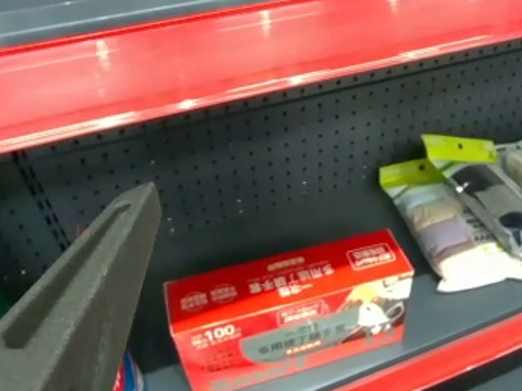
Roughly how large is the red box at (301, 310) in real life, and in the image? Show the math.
Real size ≈ 23.5 cm
Endpoints: (175, 343), (409, 284)
Size in the image = √((409 - 175)² + (343 - 284)²) = 241 px
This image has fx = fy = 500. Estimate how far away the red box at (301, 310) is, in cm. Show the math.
Depth = focal length · real size / size in the image = 500 · 23.5 / 241 = 48.8 cm
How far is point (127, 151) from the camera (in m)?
0.611
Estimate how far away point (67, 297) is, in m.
0.089
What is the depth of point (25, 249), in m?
0.626
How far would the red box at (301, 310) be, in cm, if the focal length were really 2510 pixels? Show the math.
Depth = focal length · real size / size in the image = 2510 · 23.5 / 241 = 244.8 cm
